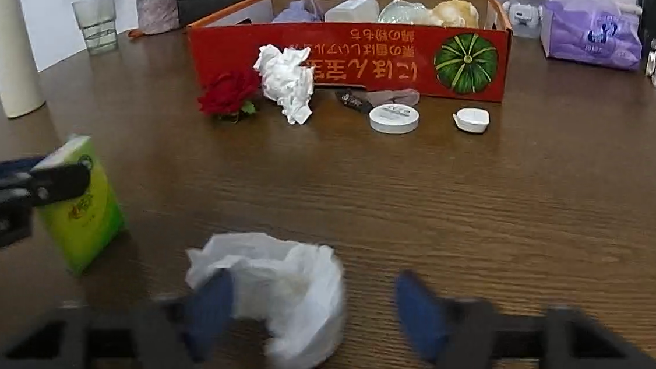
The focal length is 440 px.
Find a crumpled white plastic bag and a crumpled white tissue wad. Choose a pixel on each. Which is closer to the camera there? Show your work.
Crumpled white plastic bag: pixel (285, 292), depth ≈ 13.8 cm
Crumpled white tissue wad: pixel (288, 82), depth ≈ 36.4 cm
Depths: 13.8 < 36.4
Answer: crumpled white plastic bag
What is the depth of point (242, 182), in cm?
29.2
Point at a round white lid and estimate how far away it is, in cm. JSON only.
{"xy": [394, 118], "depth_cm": 33.7}
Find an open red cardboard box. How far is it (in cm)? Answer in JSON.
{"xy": [350, 64], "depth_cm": 39.5}
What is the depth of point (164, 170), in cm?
31.6
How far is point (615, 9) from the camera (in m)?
0.448
